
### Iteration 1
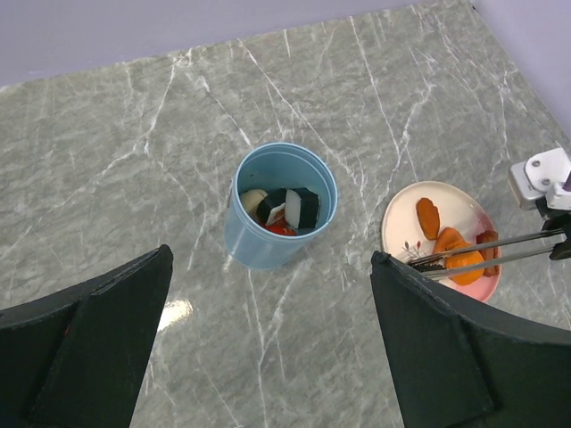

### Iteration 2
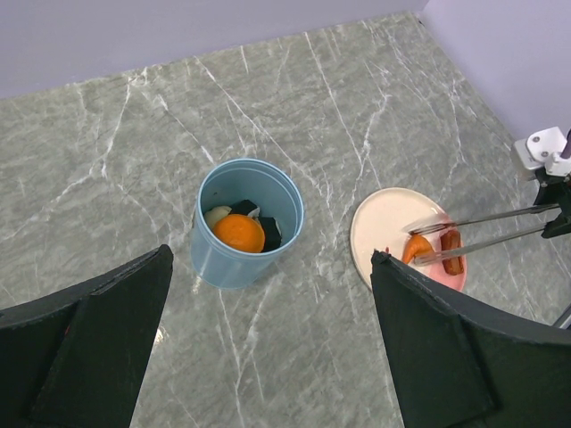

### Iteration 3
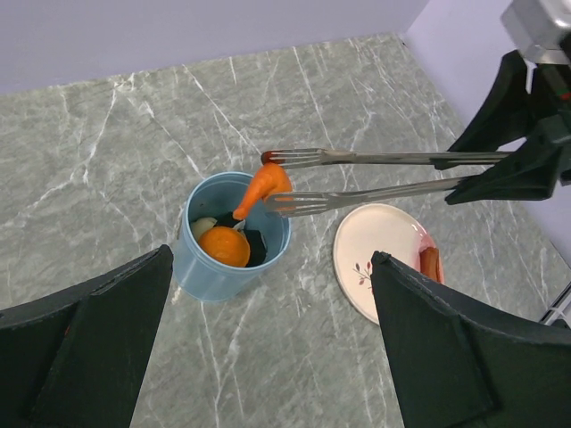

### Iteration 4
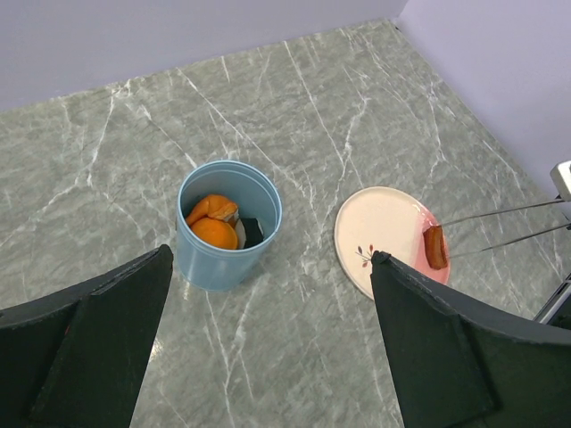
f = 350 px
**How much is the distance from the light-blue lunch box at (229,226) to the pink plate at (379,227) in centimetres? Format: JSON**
{"result_cm": 27.7}

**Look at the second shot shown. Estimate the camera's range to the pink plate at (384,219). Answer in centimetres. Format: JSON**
{"result_cm": 56.4}

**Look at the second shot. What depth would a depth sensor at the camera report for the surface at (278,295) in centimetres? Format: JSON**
{"result_cm": 47.5}

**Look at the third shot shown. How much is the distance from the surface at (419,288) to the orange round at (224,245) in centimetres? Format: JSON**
{"result_cm": 29.4}

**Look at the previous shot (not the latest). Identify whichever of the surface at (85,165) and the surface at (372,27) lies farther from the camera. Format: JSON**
{"result": "surface at (372,27)"}

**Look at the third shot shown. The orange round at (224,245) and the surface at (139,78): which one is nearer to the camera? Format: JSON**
{"result": "orange round at (224,245)"}

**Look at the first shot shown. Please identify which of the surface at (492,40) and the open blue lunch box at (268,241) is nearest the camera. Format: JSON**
{"result": "open blue lunch box at (268,241)"}

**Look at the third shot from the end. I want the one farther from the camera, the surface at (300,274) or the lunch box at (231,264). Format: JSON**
{"result": "surface at (300,274)"}

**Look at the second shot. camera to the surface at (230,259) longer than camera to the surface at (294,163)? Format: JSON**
{"result": false}

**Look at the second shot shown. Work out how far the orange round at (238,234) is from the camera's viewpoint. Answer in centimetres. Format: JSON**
{"result_cm": 37.8}

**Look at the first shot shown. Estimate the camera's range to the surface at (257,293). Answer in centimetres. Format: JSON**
{"result_cm": 46.1}

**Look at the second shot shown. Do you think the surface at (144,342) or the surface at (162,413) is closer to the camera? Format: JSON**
{"result": "surface at (144,342)"}

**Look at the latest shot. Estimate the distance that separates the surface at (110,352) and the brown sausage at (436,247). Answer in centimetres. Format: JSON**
{"result_cm": 56.5}

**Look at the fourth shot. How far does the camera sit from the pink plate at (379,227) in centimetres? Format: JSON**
{"result_cm": 57.6}

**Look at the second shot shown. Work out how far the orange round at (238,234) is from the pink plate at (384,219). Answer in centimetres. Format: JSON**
{"result_cm": 28.2}

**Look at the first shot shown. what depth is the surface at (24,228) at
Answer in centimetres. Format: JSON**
{"result_cm": 42.1}

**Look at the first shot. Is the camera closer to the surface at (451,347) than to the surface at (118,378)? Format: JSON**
{"result": true}

